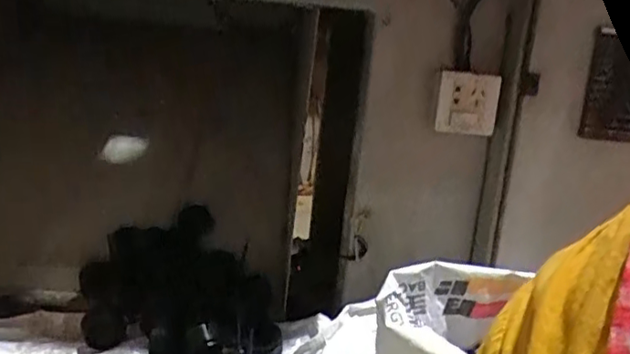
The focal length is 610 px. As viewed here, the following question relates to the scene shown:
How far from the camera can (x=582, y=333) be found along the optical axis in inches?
9.23

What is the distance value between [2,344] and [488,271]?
694mm

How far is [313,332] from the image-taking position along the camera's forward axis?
907 millimetres

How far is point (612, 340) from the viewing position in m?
0.223

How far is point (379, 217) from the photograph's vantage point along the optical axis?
3.288 feet

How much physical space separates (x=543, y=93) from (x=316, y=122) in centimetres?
35.6

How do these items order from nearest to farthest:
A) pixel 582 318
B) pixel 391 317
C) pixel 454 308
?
pixel 582 318, pixel 391 317, pixel 454 308

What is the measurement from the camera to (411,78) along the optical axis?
3.128 ft

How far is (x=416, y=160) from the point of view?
103.7 centimetres

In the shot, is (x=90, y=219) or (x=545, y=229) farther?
(x=90, y=219)

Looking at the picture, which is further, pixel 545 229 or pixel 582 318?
pixel 545 229

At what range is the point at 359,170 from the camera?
942 millimetres

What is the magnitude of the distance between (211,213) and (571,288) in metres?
0.913

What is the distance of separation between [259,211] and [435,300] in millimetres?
477

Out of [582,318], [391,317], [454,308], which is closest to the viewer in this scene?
[582,318]

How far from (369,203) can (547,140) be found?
0.282m

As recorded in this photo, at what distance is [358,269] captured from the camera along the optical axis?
3.204 ft

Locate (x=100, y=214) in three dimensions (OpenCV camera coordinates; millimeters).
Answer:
(-380, 67, 1083)

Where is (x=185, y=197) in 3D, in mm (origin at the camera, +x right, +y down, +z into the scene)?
(-228, 36, 1076)

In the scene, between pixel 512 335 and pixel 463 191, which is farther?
pixel 463 191

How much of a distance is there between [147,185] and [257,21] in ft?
1.410

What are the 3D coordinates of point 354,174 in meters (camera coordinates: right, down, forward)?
(0.063, -0.004, 0.974)

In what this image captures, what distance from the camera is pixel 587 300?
238mm
